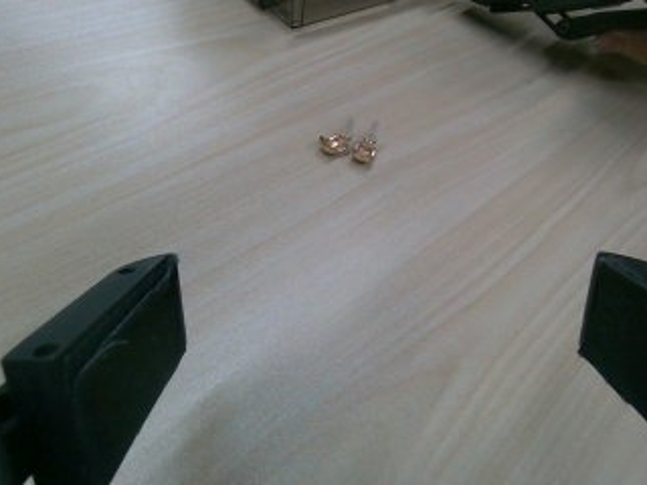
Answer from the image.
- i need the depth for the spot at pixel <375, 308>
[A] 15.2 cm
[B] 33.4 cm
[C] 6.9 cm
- [A] 15.2 cm
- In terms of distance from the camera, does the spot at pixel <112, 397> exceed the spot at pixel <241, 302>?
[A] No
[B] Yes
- [A] No
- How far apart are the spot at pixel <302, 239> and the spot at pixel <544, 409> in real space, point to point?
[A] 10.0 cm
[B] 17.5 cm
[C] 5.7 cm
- [A] 10.0 cm
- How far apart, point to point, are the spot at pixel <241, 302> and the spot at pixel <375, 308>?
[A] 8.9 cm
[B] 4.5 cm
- [B] 4.5 cm
